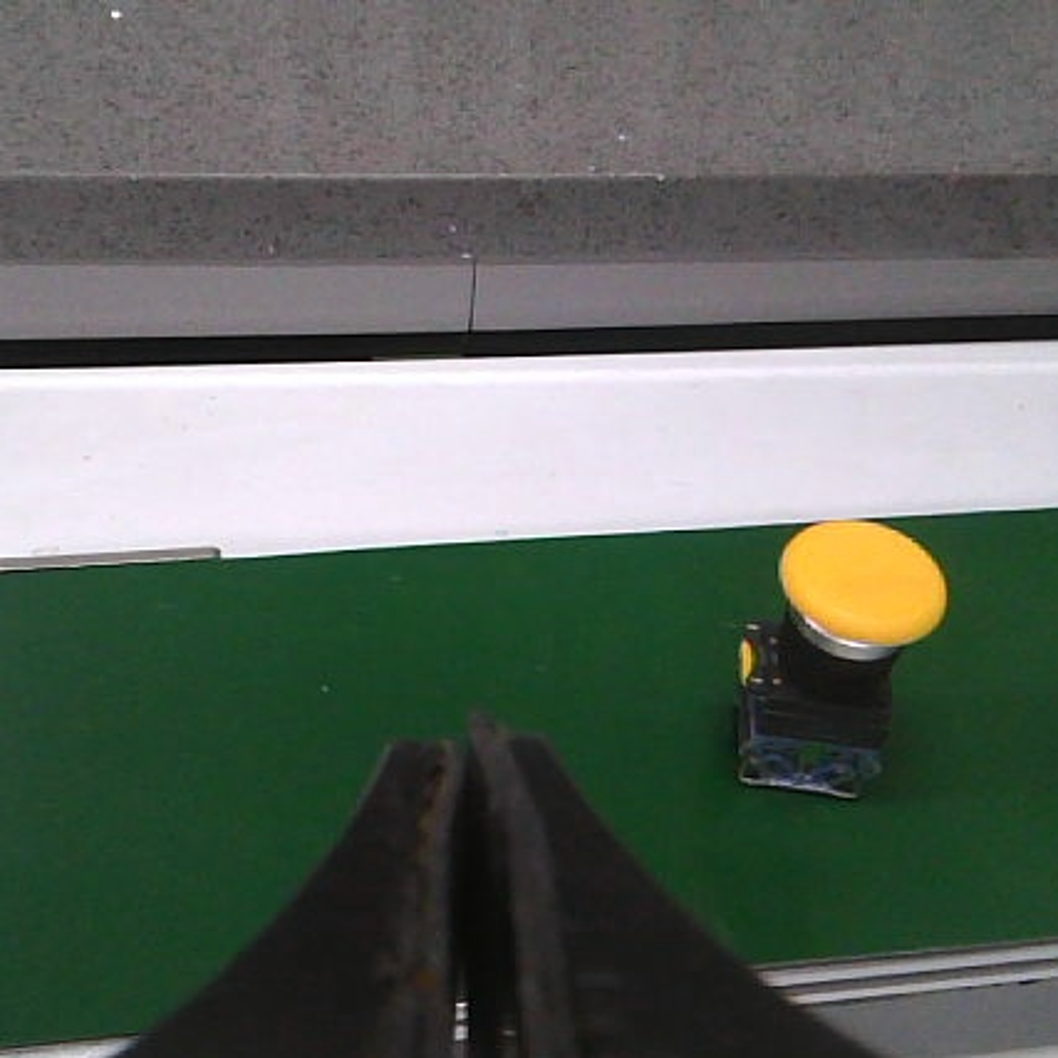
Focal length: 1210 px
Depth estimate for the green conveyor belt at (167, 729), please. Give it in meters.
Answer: Estimated at 0.34 m.
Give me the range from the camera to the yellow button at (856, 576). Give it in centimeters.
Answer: 29 cm, roughly.
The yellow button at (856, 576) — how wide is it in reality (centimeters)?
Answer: Close to 4 cm.
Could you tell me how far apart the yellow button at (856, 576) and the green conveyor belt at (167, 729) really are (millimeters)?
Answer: Somewhere around 188 mm.
